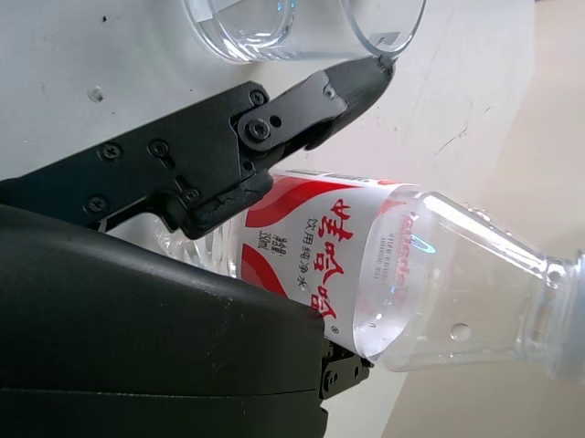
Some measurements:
how far away is the point at x=171, y=43 from the camera in this shot
(Unit: cm) Just the number. Answer: 16.3
Relative to the camera, is the point at x=116, y=37 nearer than the point at x=223, y=44? Answer: Yes
camera distance: the point at x=90, y=92 less than the point at x=462, y=190? Answer: Yes
Need depth of the point at x=80, y=121 from the camera. (Unit: cm) Just the number. Answer: 14.4
